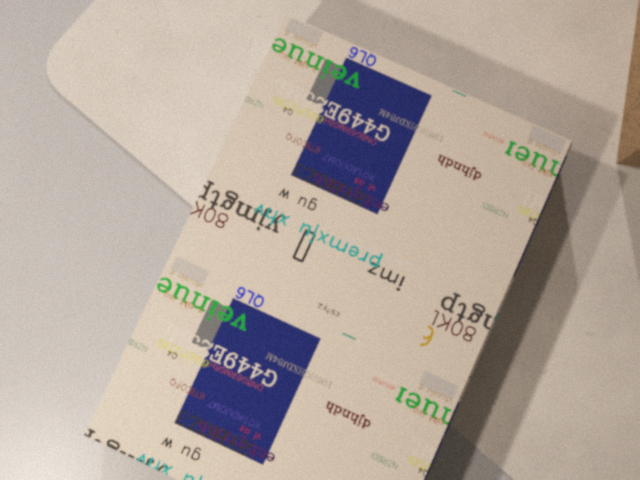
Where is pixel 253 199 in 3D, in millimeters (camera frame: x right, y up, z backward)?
(-29, 17, -398)

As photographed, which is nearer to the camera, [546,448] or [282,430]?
[282,430]

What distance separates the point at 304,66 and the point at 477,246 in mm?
108

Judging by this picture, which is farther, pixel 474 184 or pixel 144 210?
pixel 144 210

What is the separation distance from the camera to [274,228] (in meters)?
0.397

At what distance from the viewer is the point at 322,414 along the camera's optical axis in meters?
0.388

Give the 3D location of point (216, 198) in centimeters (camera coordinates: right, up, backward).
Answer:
(-4.4, 1.8, -39.8)

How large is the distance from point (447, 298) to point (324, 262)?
0.054 m

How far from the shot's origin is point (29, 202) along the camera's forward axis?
0.428m

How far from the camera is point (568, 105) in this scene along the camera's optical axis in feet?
1.415

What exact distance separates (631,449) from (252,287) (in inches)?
7.24

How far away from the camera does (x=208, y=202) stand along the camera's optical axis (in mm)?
398

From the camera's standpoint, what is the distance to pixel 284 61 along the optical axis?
1.330 ft

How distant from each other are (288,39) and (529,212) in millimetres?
129

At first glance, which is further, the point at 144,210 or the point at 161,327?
the point at 144,210

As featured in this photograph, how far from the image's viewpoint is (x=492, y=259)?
395 mm

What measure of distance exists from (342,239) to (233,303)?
54 mm

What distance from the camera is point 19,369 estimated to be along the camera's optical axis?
0.419m

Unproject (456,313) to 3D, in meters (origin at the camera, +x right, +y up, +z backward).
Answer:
(0.058, -0.031, -0.392)

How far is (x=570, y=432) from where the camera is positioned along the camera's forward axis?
41.4cm

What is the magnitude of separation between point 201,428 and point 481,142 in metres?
0.170
